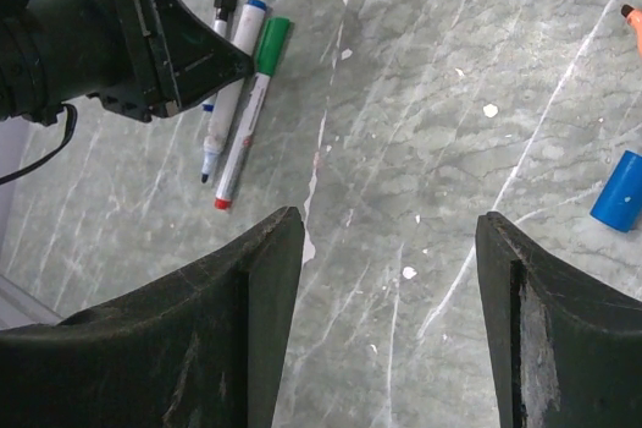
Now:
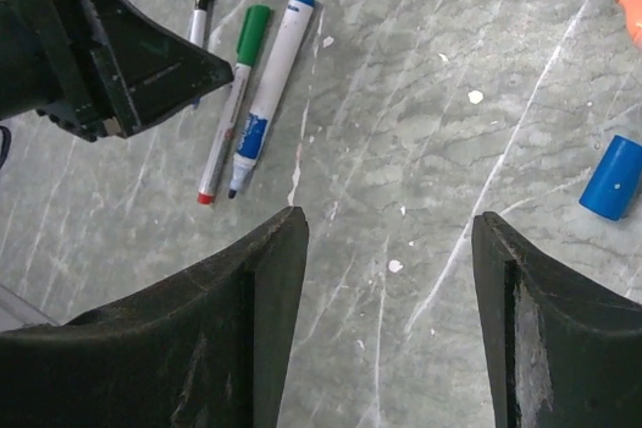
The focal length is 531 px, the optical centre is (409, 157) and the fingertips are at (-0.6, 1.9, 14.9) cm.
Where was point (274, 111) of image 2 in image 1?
[292, 120]
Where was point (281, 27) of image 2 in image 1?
[300, 39]
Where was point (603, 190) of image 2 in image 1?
[614, 202]
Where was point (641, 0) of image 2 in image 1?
out of view
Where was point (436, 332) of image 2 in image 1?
[448, 337]
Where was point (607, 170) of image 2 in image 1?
[617, 184]
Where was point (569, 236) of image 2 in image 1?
[579, 246]
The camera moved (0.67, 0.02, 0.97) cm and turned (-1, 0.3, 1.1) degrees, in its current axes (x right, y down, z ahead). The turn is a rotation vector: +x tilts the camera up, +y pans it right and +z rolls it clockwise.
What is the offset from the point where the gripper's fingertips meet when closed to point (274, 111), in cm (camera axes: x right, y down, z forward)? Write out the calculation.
In image 1: (292, 120)
Lens distortion: small
With the camera's turn undone = (292, 120) rotated by (1, -0.3, -1.1) degrees = (288, 113)
Shift in x = 288 - 274 = 14 px
Pixels from centre = 288 - 409 = -121 px
Depth = (focal length * move right - pixels from centre * move ahead) / shift = (531 * 0.67 - (-121) * 0.97) / 14 = (355.77 - (-117.37)) / 14 = 473.14 / 14 = 33.8 cm
Right of the camera = (x - centre x) * depth / focal length = (274 - 409) * 33.8 / 531 = -8.6 cm
Down from the camera = (y - centre y) * depth / focal length = (111 - 157) * 33.8 / 531 = -2.9 cm
From the fingertips = (right, down, depth) - fingertips = (-8.6, -2.9, 33.8) - (-0.6, 1.9, 14.9) = (-8.0, -4.8, 18.9) cm
Is that point where the fingertips would close? no
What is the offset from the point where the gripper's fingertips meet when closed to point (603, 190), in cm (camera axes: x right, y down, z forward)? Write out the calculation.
In image 1: (614, 202)
Lens distortion: small
With the camera's turn undone = (614, 202) rotated by (1, -0.3, -1.1) degrees = (611, 189)
Shift in x = 611 - 603 = 8 px, too small to triangulate
Estimated depth ~ 20.4 cm
Right of the camera = (x - centre x) * depth / focal length = (603 - 409) * 20.4 / 531 = 7.5 cm
Down from the camera = (y - centre y) * depth / focal length = (190 - 157) * 20.4 / 531 = 1.3 cm
From the fingertips = (right, down, depth) - fingertips = (7.5, 1.3, 20.4) - (-0.6, 1.9, 14.9) = (8.1, -0.6, 5.5) cm
Is that point where the fingertips would close? no
